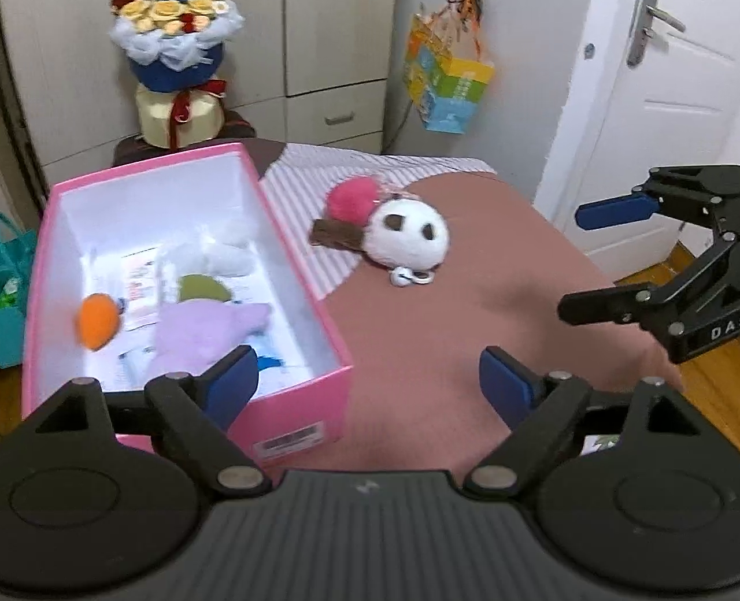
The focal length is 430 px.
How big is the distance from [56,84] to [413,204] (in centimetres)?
91.1

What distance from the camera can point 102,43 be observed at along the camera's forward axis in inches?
28.14

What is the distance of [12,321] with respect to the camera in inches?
28.15

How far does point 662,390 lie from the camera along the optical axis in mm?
80

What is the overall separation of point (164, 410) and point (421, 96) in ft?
3.33

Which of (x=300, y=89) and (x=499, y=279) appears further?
(x=300, y=89)

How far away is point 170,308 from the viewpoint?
33.2cm

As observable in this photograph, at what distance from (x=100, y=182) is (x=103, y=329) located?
0.482 ft

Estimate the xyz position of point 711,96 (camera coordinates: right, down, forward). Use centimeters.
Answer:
(103.9, -57.1, 87.8)

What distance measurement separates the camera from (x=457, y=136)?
105.6cm

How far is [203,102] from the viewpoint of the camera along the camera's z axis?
788mm

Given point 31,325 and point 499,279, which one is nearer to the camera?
point 31,325

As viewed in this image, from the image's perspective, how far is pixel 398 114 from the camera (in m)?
1.32

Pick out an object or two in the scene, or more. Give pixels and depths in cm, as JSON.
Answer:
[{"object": "white panda plush", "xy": [409, 239], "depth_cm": 41.6}, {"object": "flower bouquet", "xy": [175, 45], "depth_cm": 60.7}, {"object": "purple plush", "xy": [211, 333], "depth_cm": 31.3}, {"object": "paper gift bag", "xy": [447, 80], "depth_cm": 83.0}, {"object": "orange ball", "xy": [98, 322], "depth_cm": 33.4}, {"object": "pink pompom", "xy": [351, 198], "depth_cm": 44.7}]

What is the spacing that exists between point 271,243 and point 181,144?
62.6 cm

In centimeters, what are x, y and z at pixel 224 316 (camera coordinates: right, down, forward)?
(-11.4, 1.4, 32.6)

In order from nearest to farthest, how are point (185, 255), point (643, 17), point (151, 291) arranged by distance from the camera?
point (151, 291)
point (185, 255)
point (643, 17)

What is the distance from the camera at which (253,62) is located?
0.97 metres
